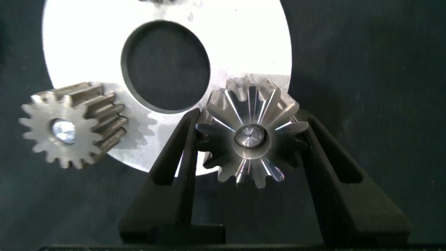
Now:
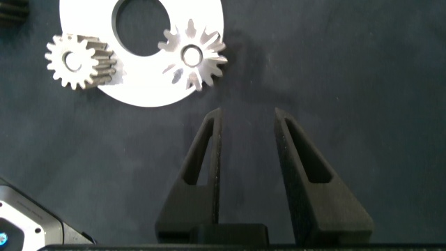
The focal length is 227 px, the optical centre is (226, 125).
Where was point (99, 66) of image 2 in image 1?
[104, 136]
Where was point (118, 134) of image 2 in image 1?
[126, 201]
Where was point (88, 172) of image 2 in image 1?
[85, 240]
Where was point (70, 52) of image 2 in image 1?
[59, 119]
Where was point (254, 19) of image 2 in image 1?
[335, 71]
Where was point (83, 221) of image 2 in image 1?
out of view
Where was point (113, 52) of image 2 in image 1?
[123, 107]
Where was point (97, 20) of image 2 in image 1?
[100, 60]
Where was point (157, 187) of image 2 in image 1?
out of view
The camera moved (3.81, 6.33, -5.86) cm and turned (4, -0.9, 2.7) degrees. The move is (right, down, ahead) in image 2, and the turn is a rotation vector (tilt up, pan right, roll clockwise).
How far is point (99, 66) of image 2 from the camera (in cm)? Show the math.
Match in image 1: (104, 136)
Lens distortion: small
Corrected for the turn = (104, 136) rotated by (-4, 0.9, -2.7) degrees = (109, 157)
Shift in y = 157 - 66 = 91 px
Pixels from centre = 157 - 125 = 32 px
Depth = (focal length * move down - pixels from centre * move ahead) / shift = (227 * 6.33 - 32 * (-5.86)) / 91 = (1436.91 - (-187.52)) / 91 = 1624.43 / 91 = 17.9 cm
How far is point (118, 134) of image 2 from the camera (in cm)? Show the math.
Match in image 1: (126, 201)
Lens distortion: small
Corrected for the turn = (126, 201) rotated by (-4, 0.9, -2.7) degrees = (132, 223)
Shift in y = 223 - 134 = 89 px
Pixels from centre = 223 - 125 = 98 px
Depth = (focal length * move down - pixels from centre * move ahead) / shift = (227 * 6.33 - 98 * (-5.86)) / 89 = (1436.91 - (-574.28)) / 89 = 2011.19 / 89 = 22.6 cm
